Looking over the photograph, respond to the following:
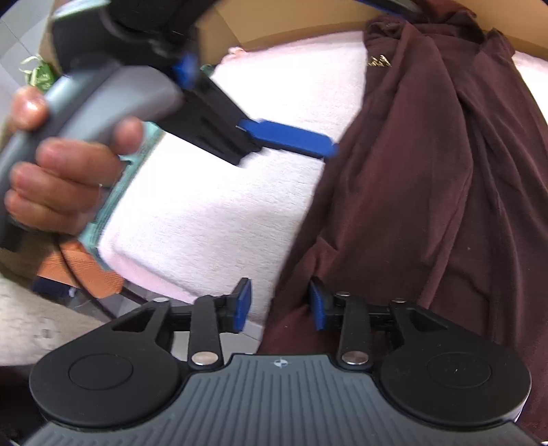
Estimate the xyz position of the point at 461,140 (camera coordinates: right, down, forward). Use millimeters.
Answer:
(142, -67, 156)

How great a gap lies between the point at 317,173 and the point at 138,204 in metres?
0.252

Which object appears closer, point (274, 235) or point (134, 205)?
point (274, 235)

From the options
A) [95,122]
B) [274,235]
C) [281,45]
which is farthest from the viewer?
[281,45]

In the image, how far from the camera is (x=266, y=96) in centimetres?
32.0

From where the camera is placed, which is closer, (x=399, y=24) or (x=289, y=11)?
(x=399, y=24)

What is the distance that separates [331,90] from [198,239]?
0.746 feet

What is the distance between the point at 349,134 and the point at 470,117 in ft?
0.385

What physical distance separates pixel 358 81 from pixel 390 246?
221mm

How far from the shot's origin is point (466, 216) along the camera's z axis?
141 millimetres

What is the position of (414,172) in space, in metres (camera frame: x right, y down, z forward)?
(0.096, -0.039, 0.162)

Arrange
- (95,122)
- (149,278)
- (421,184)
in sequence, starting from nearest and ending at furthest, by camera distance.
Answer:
(95,122), (421,184), (149,278)

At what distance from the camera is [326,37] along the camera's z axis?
0.357 meters

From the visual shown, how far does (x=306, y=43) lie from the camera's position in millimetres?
371

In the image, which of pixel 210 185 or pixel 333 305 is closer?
pixel 333 305

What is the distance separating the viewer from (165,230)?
0.865ft

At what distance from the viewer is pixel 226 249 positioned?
216 millimetres

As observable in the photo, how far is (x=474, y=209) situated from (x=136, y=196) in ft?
1.302

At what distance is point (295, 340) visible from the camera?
0.135 m

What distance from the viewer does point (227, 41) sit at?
43.6 centimetres

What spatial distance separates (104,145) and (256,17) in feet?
1.483

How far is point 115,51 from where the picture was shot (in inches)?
3.07

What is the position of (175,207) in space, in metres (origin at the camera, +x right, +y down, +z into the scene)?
(-0.121, -0.021, 0.274)
